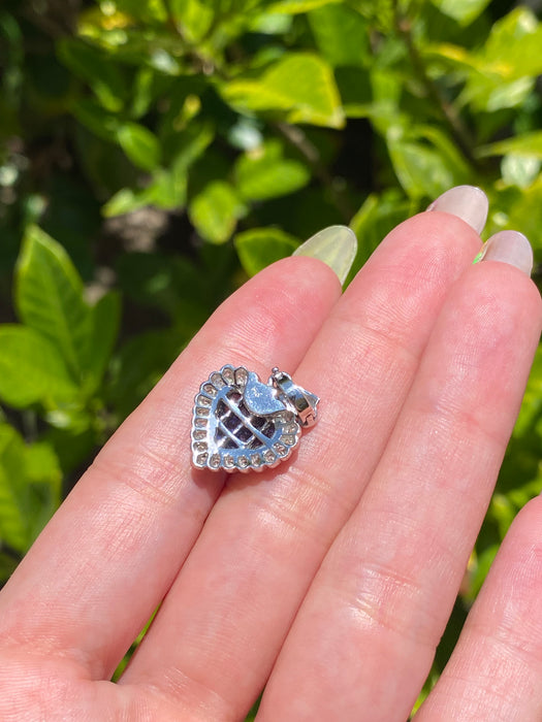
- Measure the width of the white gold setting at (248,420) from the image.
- 1.4cm.
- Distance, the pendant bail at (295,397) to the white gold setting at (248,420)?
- 1.1cm.
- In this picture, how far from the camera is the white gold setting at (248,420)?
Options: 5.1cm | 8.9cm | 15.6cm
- 15.6cm
